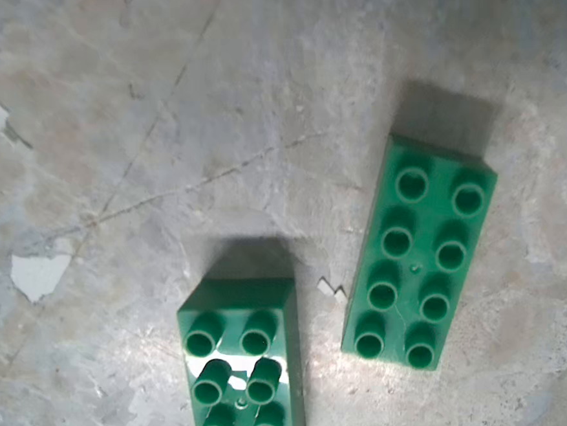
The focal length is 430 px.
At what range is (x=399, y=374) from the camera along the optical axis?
0.521 feet

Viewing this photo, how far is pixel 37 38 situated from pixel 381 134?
0.332 feet

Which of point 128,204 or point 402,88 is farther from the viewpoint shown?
point 128,204

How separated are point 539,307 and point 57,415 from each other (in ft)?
0.596

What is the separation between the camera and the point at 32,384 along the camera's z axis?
186mm

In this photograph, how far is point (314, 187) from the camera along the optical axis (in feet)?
0.473

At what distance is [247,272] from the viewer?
0.158 metres

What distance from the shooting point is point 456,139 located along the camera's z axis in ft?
0.427

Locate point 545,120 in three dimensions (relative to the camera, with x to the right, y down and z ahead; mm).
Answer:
(82, -27, 122)

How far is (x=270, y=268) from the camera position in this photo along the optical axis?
0.156 meters

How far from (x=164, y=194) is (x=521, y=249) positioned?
0.120 meters

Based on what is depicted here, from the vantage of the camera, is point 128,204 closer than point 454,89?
No

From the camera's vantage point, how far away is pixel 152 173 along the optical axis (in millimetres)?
153

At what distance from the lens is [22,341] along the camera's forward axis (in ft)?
0.592

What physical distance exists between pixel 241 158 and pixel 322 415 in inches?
3.79

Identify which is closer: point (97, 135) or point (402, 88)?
point (402, 88)

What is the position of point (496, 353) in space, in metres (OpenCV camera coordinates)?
(0.079, 0.049, 0.149)

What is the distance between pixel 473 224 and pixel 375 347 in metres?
0.049

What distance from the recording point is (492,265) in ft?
0.458

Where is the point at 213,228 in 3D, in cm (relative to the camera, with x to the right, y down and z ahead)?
(-2.1, 0.5, 15.5)

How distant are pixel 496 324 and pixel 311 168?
85mm
